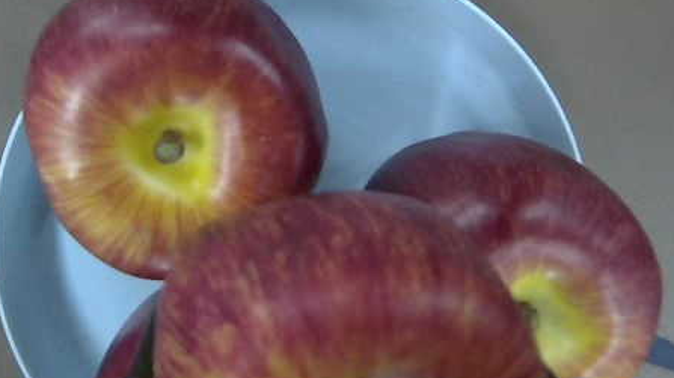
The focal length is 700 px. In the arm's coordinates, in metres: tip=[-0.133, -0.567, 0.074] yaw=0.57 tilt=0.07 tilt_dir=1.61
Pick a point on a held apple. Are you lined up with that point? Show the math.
Held apple: pixel (350, 329)
Going straight down, the gripper lands at: (305, 253)
Gap right in the image ~ -0.001 m
Gap up in the image ~ 0.024 m (as if seen from straight overhead; perspective puts the point's pixel below the landing spot)
Image right, in the arm's axes = (cos(yaw), sin(yaw)) = (cos(0.57), sin(0.57)) = (0.842, 0.540)
Image up, in the arm's axes = (-sin(yaw), cos(yaw)) = (-0.540, 0.842)
Move = gap right * image right + gap up * image up = -0.001 * (0.842, 0.540) + 0.024 * (-0.540, 0.842) = (-0.014, 0.020) m
Target = tip + move = (-0.133, -0.567) + (-0.014, 0.020) = (-0.147, -0.547) m
Distance to move = sqrt((-0.014)**2 + 0.020**2) = 0.024 m
Lined up (within 0.02 m)? 0.024 >= 0.02, so no
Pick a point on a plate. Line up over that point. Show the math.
Plate: pixel (424, 48)
Going straight down, the gripper lands at: (305, 253)
Gap right in the image ~ 0.037 m
Gap up in the image ~ 0.068 m
Image right, in the arm's axes = (cos(yaw), sin(yaw)) = (cos(0.57), sin(0.57)) = (0.842, 0.540)
Image up, in the arm's axes = (-sin(yaw), cos(yaw)) = (-0.540, 0.842)
Move = gap right * image right + gap up * image up = 0.037 * (0.842, 0.540) + 0.068 * (-0.540, 0.842) = (-0.006, 0.077) m
Target = tip + move = (-0.133, -0.567) + (-0.006, 0.077) = (-0.139, -0.490) m
Distance to move = sqrt((-0.006)**2 + 0.077**2) = 0.077 m
Already lined up (within 0.02 m)? 0.077 >= 0.02, so no
